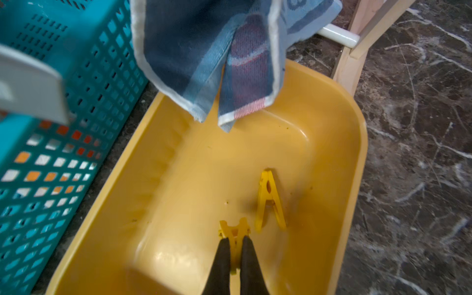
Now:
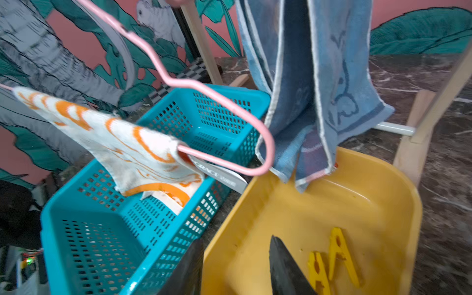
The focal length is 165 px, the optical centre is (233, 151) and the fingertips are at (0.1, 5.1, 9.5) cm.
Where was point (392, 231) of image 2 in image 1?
[328, 169]
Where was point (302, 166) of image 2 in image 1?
[229, 91]
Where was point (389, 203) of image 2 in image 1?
[330, 137]
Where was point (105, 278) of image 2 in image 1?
out of view
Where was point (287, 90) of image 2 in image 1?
out of view
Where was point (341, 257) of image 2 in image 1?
[271, 203]
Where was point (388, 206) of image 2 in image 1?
[327, 141]
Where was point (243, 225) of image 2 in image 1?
[139, 190]
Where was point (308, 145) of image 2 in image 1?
[238, 53]
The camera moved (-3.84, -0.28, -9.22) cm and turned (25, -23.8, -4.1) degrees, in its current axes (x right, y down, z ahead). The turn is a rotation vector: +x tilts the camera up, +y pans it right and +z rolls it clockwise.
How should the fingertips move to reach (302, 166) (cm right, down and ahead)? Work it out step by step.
In image 1: (229, 91)
Lens distortion: small
Without the rotation = (229, 91) rotated by (-25, 23.8, 4.1) degrees = (302, 167)
Parallax in y = 167 - 166 = 1 px, too small to triangulate
Depth: about 22.3 cm
Right of the camera: about 9.3 cm
Down from the camera: about 1.8 cm
Offset = (right, down, depth) - fingertips = (9.3, 1.8, 22.3) - (0.1, 5.1, 9.5) = (9.2, -3.3, 12.8) cm
If I closed now, would that point be between the fingertips? no
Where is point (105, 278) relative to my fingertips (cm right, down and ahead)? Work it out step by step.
In image 1: out of view, so can't triangulate
Depth: about 20.8 cm
Right of the camera: about -16.2 cm
Down from the camera: about 14.9 cm
Offset = (right, down, depth) - fingertips = (-16.2, 14.9, 20.8) - (0.1, 5.1, 9.5) = (-16.3, 9.8, 11.3) cm
If I closed now, would that point be between the fingertips? no
